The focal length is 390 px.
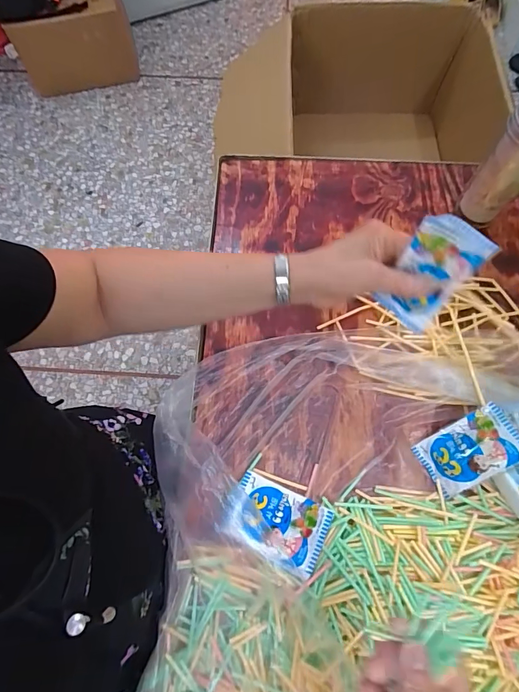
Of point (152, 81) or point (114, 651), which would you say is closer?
point (114, 651)

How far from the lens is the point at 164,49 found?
1.523 m

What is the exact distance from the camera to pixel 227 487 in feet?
1.316

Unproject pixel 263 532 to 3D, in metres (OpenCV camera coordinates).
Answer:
(0.005, 0.199, 0.428)

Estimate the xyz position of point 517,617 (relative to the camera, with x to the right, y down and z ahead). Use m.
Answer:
(0.236, 0.247, 0.367)

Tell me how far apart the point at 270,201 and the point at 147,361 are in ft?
2.349

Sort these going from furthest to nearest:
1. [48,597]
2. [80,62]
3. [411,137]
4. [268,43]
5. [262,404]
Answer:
[80,62]
[411,137]
[268,43]
[262,404]
[48,597]

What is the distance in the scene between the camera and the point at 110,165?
1387 millimetres

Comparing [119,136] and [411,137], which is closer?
[411,137]

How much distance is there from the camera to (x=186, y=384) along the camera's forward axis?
48.0 centimetres

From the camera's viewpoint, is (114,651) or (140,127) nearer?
(114,651)

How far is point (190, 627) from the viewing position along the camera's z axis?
1.325ft

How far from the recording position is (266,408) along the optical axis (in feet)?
1.576

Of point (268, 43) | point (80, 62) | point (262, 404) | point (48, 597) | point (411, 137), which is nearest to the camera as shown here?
point (48, 597)

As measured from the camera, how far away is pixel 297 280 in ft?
1.156

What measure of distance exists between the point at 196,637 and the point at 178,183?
1.287m

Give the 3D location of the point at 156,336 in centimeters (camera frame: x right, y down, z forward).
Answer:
(-31.4, -3.3, 118.8)

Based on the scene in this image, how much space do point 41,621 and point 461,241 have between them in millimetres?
375

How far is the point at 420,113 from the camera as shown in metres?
1.007

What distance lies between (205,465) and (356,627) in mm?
212

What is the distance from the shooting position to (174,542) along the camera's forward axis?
1.397 feet

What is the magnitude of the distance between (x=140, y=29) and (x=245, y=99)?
0.992 meters

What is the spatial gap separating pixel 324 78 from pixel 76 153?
3.129 feet
